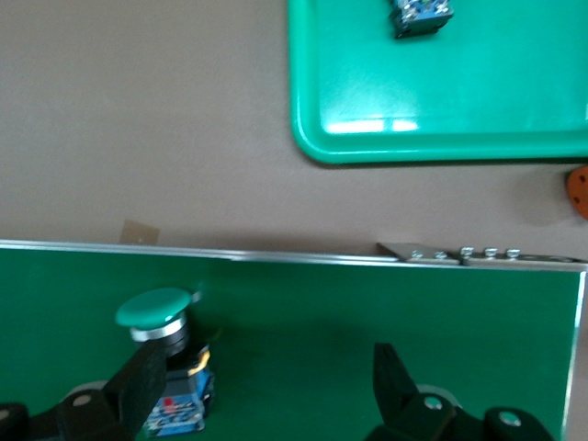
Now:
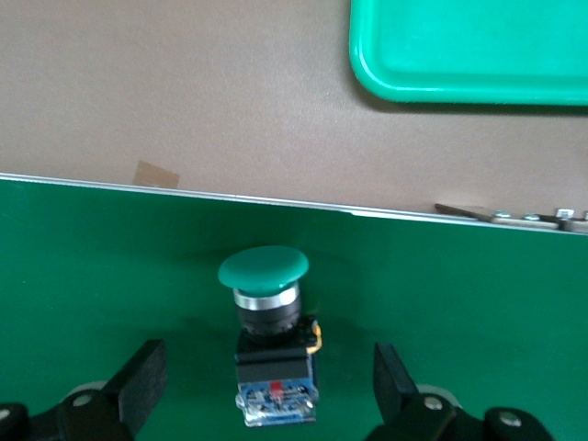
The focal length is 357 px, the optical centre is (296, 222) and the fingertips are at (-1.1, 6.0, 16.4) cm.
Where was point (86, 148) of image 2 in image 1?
[81, 210]
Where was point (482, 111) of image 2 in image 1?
[409, 165]
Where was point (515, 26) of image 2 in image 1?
[429, 96]
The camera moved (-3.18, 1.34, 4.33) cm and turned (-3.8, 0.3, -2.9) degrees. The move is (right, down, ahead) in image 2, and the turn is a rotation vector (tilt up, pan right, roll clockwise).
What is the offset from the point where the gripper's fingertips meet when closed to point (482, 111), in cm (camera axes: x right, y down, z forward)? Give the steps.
Match in image 1: (409, 165)
Lens distortion: small
With the camera's turn undone = (409, 165) rotated by (3.8, -0.3, 2.9) degrees = (412, 146)
Disparity in x = 412 - 482 = -70 px
Pixels from centre = 412 - 296 = 116 px
Depth = (focal length · move right - pixels from centre · move ahead) / disparity = (357 · (-3.18) - 116 · 4.33) / (-70) = (-1135.26 - 502.28) / (-70) = -1637.54 / (-70) = 23.4 cm
Right of the camera ≈ 12.4 cm
Down from the camera ≈ -7.3 cm
From the fingertips = (right, down, depth) - fingertips = (12.4, -7.3, 23.4) - (-1.1, 6.0, 16.4) = (13.5, -13.3, 7.0) cm
Would closing now pinch that exact spot? no
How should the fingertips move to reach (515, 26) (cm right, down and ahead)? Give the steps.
Match in image 1: (429, 96)
Lens distortion: small
With the camera's turn undone = (429, 96) rotated by (3.8, -0.3, 2.9) degrees = (437, 76)
Disparity in x = 437 - 515 = -78 px
Pixels from centre = 437 - 296 = 141 px
Depth = (focal length · move right - pixels from centre · move ahead) / disparity = (357 · (-3.18) - 141 · 4.33) / (-78) = (-1135.26 - 610.53) / (-78) = -1745.79 / (-78) = 22.4 cm
Right of the camera ≈ 14.0 cm
Down from the camera ≈ -12.5 cm
From the fingertips = (right, down, depth) - fingertips = (14.0, -12.5, 22.4) - (-1.1, 6.0, 16.4) = (15.1, -18.5, 6.0) cm
Would closing now pinch that exact spot? no
